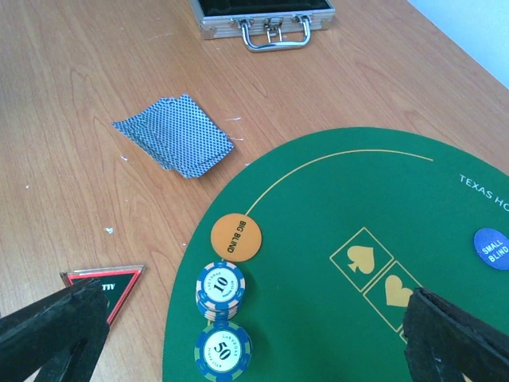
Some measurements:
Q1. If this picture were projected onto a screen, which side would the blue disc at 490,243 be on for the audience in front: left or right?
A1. Right.

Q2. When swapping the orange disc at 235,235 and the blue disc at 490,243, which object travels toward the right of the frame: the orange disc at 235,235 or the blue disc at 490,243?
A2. The orange disc.

